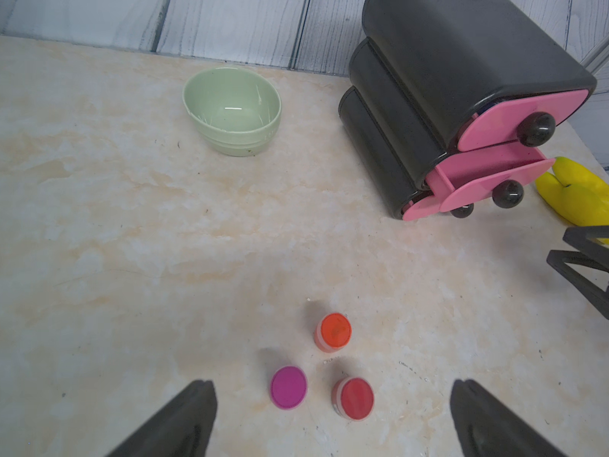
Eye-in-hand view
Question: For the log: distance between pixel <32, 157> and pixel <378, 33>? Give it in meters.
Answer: approximately 0.403 metres

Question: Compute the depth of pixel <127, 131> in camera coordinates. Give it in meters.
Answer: approximately 0.346 metres

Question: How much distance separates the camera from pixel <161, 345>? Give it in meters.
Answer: approximately 0.240 metres

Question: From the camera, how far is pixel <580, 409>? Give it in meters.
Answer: approximately 0.260 metres

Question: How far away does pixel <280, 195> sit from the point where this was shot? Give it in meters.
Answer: approximately 0.334 metres

